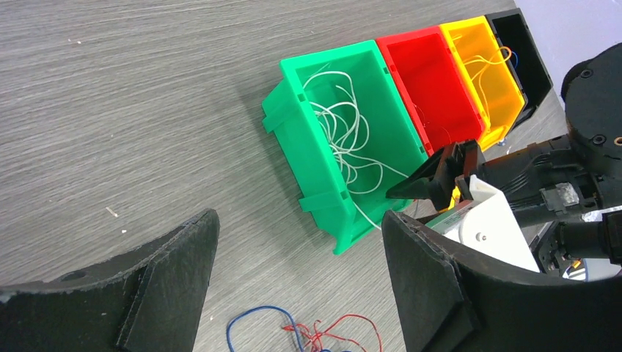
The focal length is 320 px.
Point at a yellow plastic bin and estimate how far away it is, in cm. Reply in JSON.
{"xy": [467, 33], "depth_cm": 45.8}
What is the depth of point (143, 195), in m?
0.263
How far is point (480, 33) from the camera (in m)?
0.454
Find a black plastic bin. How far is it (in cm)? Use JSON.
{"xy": [510, 28], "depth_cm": 52.4}
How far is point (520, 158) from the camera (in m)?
0.227
